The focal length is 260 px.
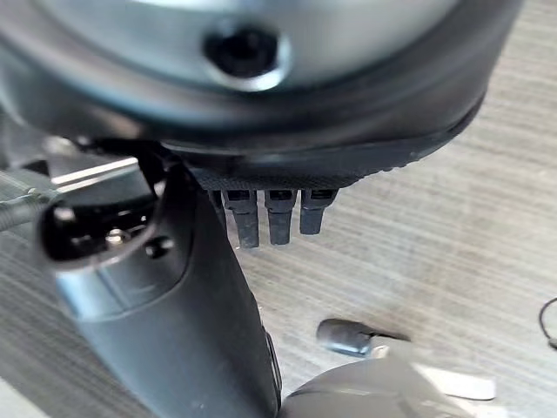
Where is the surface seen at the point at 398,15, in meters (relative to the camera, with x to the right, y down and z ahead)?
(0.020, -0.034, 0.043)

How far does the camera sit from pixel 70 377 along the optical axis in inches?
27.25

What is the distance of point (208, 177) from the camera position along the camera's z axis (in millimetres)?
77

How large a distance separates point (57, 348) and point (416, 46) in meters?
0.978

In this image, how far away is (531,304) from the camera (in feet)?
1.792

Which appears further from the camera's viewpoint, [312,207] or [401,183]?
[401,183]

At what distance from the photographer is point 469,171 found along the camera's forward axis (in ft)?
2.039

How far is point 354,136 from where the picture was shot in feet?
0.196

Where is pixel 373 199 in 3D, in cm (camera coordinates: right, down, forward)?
(24.6, -4.9, 66.3)

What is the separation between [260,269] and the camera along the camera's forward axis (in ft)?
2.369

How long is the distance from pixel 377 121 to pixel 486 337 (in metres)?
0.715

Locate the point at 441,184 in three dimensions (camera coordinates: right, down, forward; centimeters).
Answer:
(39.7, -8.4, 63.0)

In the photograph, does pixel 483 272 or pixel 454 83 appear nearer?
pixel 454 83

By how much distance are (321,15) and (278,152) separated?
2.7 cm

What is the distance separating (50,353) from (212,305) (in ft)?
3.107

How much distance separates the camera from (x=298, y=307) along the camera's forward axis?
674mm

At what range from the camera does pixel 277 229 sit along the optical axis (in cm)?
15.8

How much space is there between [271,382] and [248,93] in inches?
3.80

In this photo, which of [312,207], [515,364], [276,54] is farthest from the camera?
[515,364]

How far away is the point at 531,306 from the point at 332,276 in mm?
413

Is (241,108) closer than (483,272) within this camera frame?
Yes

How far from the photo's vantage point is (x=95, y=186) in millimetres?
49

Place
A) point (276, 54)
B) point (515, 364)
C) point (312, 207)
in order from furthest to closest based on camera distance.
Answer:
point (515, 364), point (312, 207), point (276, 54)
